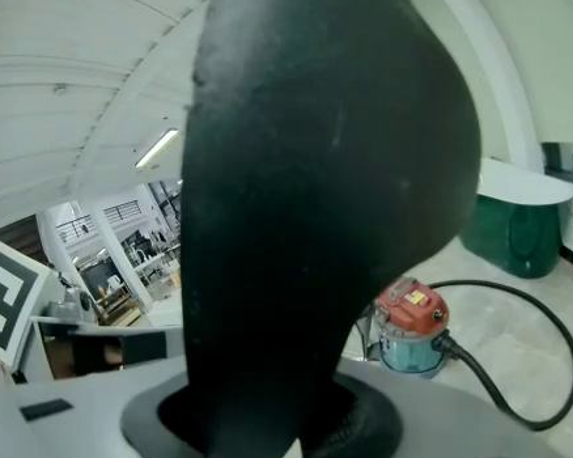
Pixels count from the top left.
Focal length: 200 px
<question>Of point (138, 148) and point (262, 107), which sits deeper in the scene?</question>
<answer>point (138, 148)</answer>
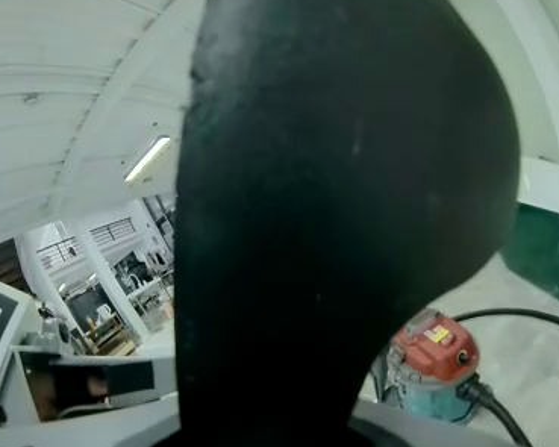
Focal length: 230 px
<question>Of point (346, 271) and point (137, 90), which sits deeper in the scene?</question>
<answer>point (137, 90)</answer>
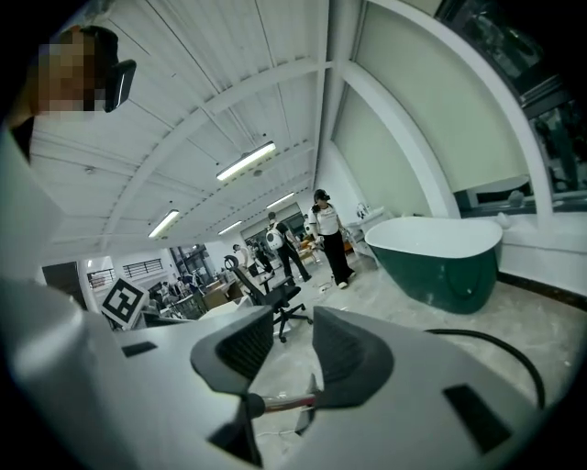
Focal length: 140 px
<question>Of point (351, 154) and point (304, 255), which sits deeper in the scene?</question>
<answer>point (304, 255)</answer>
